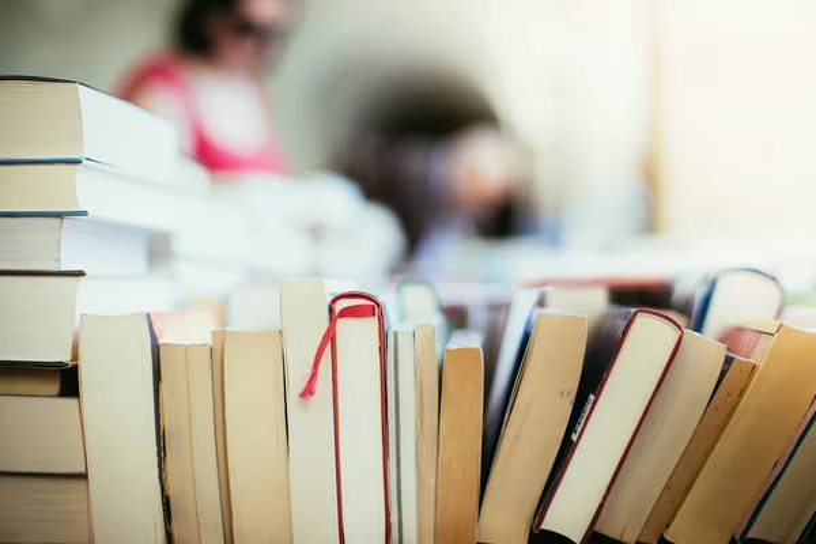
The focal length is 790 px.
**Question:** Distance of the pink shirt at pixel <195, 119> from the lens?
A. 3.68 m
B. 1.92 m
C. 1.00 m
D. 0.52 m
**Answer:** B. 1.92 m

**Question:** Which has the lower depth value, the spot at pixel <762, 204> or the spot at pixel <332, 423>?
A. the spot at pixel <762, 204>
B. the spot at pixel <332, 423>
**Answer:** B. the spot at pixel <332, 423>

**Question:** Length of the straight line joining the spot at pixel <593, 161> and the pink shirt at pixel <195, 119>?
A. 2.30 m
B. 1.61 m
C. 1.13 m
D. 3.30 m
**Answer:** C. 1.13 m

**Question:** i need the depth for the spot at pixel <593, 161>
A. 2.31 m
B. 1.31 m
**Answer:** A. 2.31 m

**Question:** Range to the spot at pixel <241, 429>?
A. 2.20 m
B. 0.81 m
C. 0.49 m
D. 1.34 m
**Answer:** B. 0.81 m

